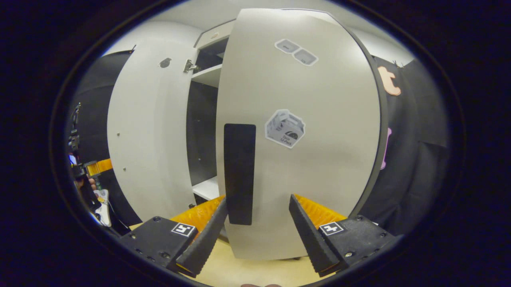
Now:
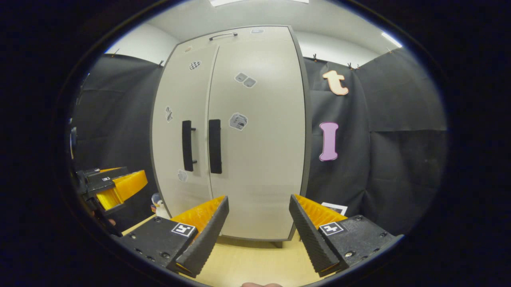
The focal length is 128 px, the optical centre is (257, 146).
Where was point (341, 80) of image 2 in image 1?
[392, 78]
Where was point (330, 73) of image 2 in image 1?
[380, 70]
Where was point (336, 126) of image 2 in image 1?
[390, 131]
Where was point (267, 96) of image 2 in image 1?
[334, 90]
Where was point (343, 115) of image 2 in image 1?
[396, 119]
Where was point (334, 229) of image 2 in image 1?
on the gripper
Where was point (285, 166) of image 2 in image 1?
[341, 194]
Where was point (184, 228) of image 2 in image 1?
on the gripper
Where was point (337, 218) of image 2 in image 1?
on the gripper
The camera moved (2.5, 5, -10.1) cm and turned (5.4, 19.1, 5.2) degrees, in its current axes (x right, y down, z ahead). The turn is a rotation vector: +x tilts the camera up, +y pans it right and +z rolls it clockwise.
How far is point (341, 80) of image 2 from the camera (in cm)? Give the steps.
Same point in image 1: (392, 78)
Lens distortion: too large to triangulate
Depth by eye ≈ 70.4 cm
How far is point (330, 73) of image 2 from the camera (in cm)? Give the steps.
Same point in image 1: (380, 70)
Lens distortion: too large to triangulate
Depth by eye ≈ 72.3 cm
